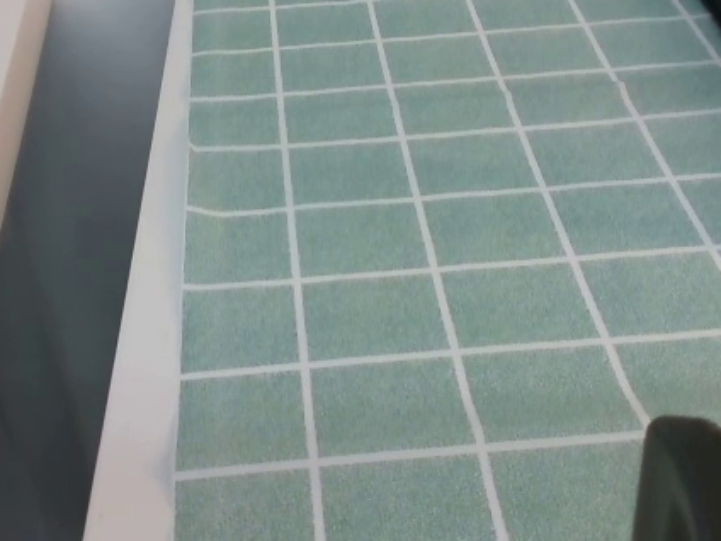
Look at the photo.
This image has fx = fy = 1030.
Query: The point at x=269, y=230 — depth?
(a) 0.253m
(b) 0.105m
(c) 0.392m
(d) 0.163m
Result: (c) 0.392m
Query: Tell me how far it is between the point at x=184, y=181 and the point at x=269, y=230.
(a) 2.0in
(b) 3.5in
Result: (a) 2.0in
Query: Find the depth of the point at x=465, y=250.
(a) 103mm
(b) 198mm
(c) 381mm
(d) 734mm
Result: (c) 381mm
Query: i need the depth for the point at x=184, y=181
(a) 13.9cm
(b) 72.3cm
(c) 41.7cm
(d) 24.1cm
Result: (c) 41.7cm
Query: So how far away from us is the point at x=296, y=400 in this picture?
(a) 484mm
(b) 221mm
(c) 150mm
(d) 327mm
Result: (d) 327mm
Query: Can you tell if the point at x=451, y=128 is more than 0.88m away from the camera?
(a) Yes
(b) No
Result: (b) No
